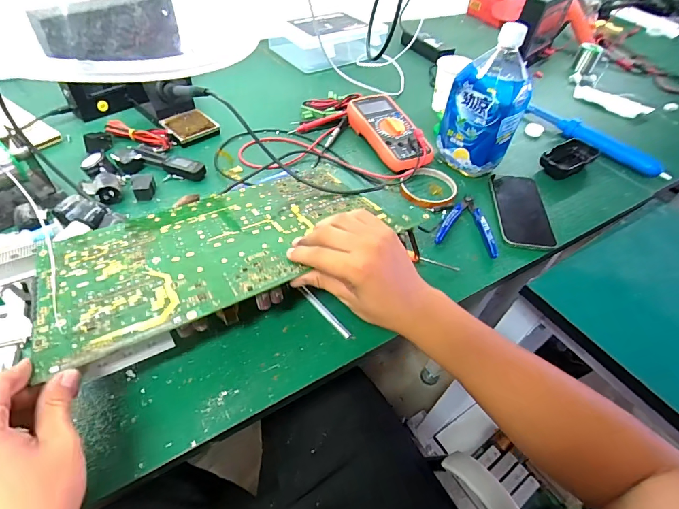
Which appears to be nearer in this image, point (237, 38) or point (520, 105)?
point (520, 105)

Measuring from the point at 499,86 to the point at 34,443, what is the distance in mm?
596

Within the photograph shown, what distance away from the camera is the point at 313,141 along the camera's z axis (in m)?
0.64

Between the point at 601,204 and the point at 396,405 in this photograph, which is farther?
the point at 396,405

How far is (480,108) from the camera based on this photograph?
0.52m

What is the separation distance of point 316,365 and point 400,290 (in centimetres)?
11.3

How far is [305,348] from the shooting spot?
1.252 ft

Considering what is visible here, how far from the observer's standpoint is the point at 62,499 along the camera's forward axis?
0.22m

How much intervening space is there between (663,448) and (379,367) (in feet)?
3.03

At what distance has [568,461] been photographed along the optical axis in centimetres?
31.4

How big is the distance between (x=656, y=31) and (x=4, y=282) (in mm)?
1890

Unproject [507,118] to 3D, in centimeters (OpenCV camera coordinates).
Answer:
(23.2, -18.8, 52.4)

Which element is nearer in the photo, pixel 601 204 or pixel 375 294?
pixel 375 294

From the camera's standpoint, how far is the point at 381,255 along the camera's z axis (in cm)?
32.4

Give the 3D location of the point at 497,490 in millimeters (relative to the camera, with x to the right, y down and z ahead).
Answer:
(192, 287, 461)

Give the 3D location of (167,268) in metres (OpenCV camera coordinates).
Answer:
(-0.166, 0.013, 0.364)

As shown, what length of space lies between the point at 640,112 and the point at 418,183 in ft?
1.93

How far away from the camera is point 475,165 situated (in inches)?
22.50

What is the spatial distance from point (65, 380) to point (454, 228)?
0.45m

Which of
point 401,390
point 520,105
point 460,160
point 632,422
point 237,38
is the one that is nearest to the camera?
point 632,422

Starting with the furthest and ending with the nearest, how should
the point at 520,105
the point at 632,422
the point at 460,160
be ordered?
the point at 460,160 > the point at 520,105 > the point at 632,422

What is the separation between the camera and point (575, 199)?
59.2 centimetres

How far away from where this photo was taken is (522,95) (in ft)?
1.68
